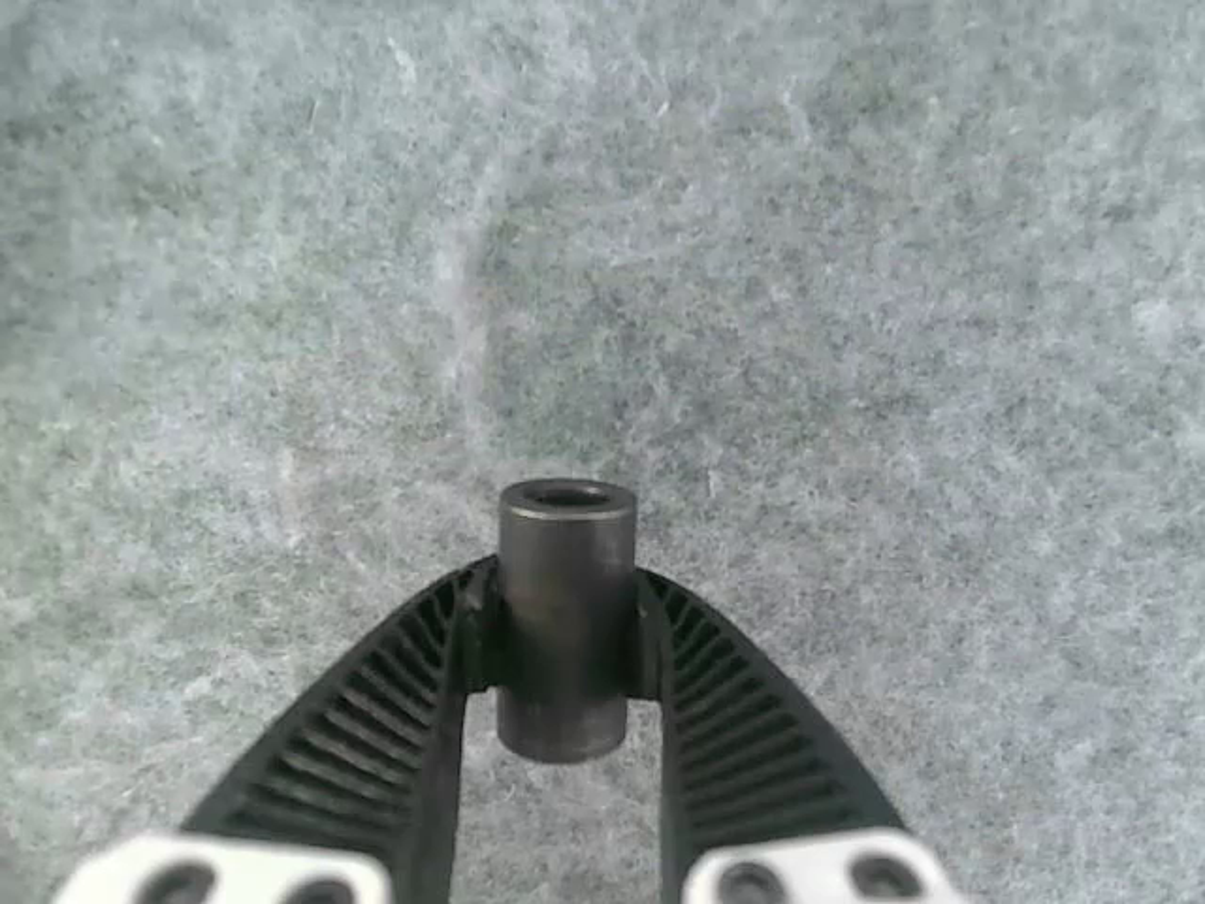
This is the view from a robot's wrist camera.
Question: What's the real length of the dark sleeve at pixel x=567, y=548, longest dimension?
[1] 0.041 meters
[2] 0.060 meters
Answer: 1

Question: Jaw opening for the dark sleeve at pixel x=567, y=548?
[1] 0.054 meters
[2] 0.019 meters
[3] 0.032 meters
[4] 0.091 meters
Answer: 2

Question: How far away from the viewer does the dark sleeve at pixel x=567, y=548 sit?
[1] 0.233 meters
[2] 0.116 meters
Answer: 2

